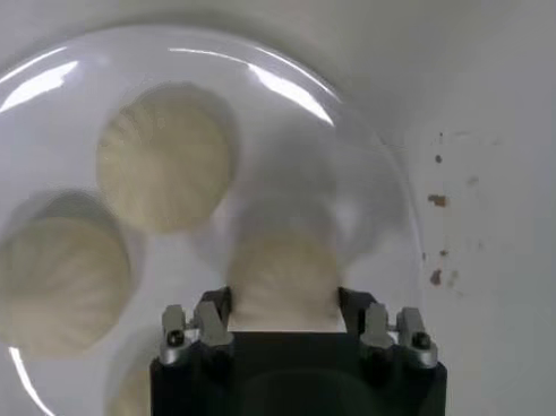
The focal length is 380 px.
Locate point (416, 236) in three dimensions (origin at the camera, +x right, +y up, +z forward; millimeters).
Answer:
(93, -20, 256)

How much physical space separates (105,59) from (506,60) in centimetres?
28.4

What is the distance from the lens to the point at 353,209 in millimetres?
255

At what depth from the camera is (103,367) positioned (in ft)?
0.777

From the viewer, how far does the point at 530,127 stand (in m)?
0.289

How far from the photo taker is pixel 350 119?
0.244 metres

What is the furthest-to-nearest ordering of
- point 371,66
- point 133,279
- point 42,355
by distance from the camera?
1. point 371,66
2. point 133,279
3. point 42,355

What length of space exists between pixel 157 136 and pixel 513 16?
278mm

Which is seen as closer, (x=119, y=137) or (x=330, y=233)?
(x=119, y=137)

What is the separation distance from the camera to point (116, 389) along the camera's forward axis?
0.238 metres

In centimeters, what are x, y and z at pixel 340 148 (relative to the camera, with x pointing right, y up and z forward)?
(4.1, 3.9, 24.9)

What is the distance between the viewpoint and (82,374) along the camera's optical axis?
234mm

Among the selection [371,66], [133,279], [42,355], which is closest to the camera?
[42,355]

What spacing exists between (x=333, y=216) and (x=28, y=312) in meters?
0.188

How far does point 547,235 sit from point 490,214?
51 millimetres

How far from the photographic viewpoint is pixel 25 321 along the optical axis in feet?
0.642

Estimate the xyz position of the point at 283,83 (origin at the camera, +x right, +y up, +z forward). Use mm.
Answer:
(3, 78, 236)

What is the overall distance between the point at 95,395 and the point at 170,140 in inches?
6.68

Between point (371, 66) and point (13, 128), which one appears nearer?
point (13, 128)

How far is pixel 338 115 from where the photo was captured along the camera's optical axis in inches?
9.58

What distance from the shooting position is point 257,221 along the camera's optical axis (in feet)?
0.824

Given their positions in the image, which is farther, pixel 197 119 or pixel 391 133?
pixel 391 133

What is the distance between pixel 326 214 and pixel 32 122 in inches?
7.52
